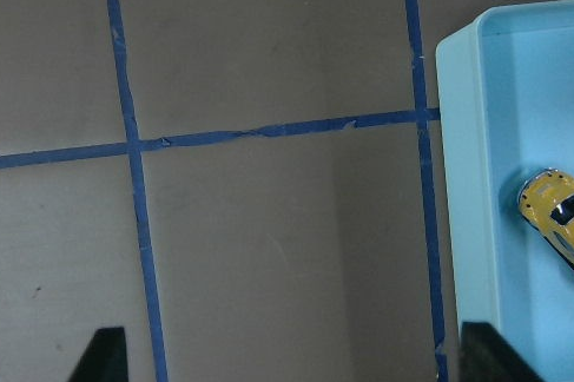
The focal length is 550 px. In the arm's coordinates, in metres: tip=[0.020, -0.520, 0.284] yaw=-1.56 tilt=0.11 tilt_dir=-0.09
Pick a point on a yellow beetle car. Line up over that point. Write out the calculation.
Yellow beetle car: pixel (556, 204)
Where the gripper would land: (261, 206)
Error right in the image ≈ 0.227 m
Error up in the image ≈ 0.000 m
Image right, in the arm's axes = (cos(yaw), sin(yaw)) = (cos(-1.56), sin(-1.56)) = (0.011, -1.000)
Image up, in the arm's axes = (-sin(yaw), cos(yaw)) = (1.000, 0.011)
Move = error right × image right + error up × image up = 0.227 × (0.011, -1.000) + 0.000 × (1.000, 0.011) = (0.002, -0.227) m
Goal = tip + move = (0.020, -0.520) + (0.002, -0.227) = (0.022, -0.747) m
Length of the move = √(0.002² + (-0.227)²) = 0.227 m
Lined up before moving (within 0.02 m)? 0.227 ≥ 0.02, so no
